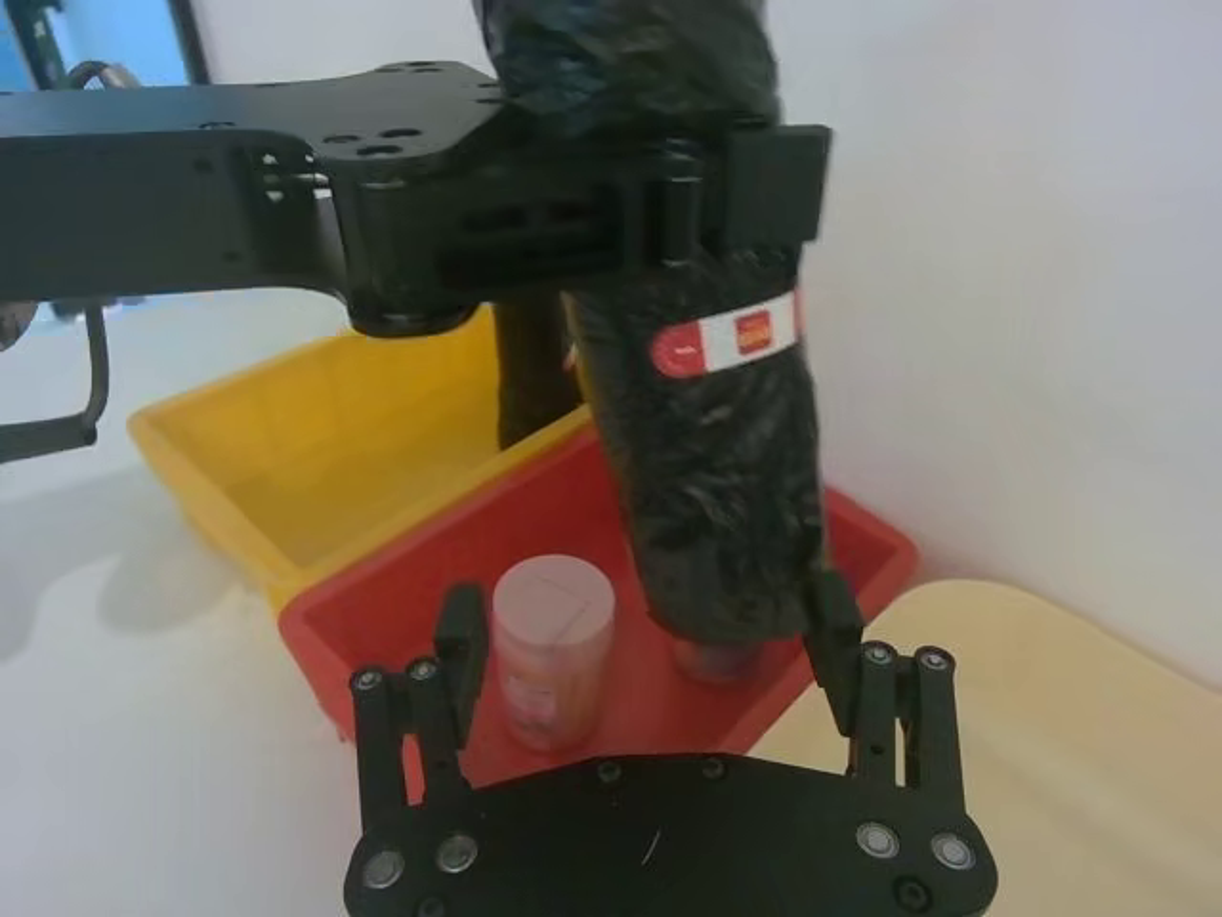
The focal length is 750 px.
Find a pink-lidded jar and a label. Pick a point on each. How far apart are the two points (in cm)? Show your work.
Pink-lidded jar: at (554, 602), depth ≈ 30.2 cm
Label: at (753, 333), depth ≈ 15.2 cm
Offset in the image plane ≈ 9.8 cm
Depth offset = 30.2 − 15.2 = 15.0 cm
Distance = √(offset in the image plane² + depth offset²) = √(9.8² + 15.0²) = 17.9 cm
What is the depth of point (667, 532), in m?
0.169
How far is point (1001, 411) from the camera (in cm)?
31.4
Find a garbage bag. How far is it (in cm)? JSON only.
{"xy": [694, 354], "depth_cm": 15.2}
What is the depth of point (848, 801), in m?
0.095
